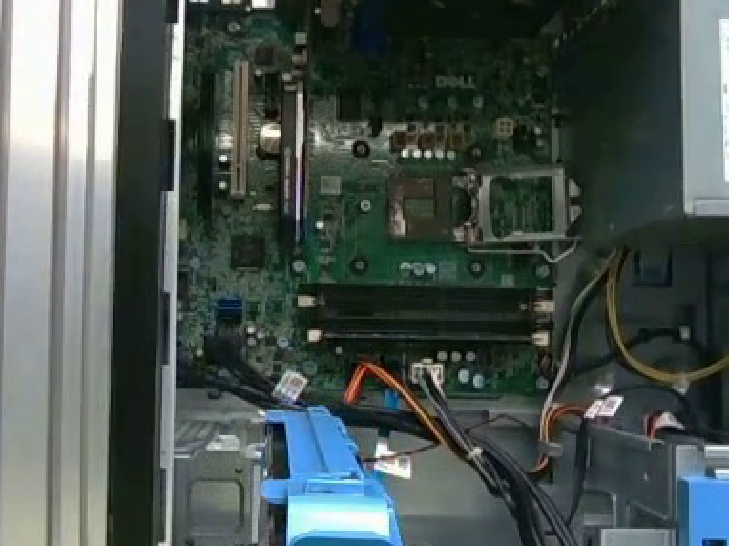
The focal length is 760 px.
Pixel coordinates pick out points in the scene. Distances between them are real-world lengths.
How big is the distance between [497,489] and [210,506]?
0.593 feet

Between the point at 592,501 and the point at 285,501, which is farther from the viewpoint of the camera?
the point at 592,501

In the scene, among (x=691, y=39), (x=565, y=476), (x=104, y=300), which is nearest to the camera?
(x=691, y=39)

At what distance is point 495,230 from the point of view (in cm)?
49.6

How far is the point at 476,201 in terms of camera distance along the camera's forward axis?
49.3 centimetres

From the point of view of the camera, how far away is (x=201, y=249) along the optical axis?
472 millimetres

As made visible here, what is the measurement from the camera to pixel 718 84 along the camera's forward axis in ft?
1.23

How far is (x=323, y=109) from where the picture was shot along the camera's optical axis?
491 millimetres

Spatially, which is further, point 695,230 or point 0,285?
point 0,285

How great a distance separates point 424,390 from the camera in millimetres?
452

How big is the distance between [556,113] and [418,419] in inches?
8.91

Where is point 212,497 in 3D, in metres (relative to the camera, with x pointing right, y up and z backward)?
(-0.098, -0.145, -0.478)

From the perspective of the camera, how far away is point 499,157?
503mm

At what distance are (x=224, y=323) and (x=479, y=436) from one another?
16.7 centimetres

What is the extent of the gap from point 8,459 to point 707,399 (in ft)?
1.48

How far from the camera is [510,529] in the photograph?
0.49 metres

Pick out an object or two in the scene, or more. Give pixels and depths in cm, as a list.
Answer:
- green motherboard [424, 233]: 49.0 cm

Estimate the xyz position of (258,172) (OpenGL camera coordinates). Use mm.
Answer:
(-68, 64, -481)
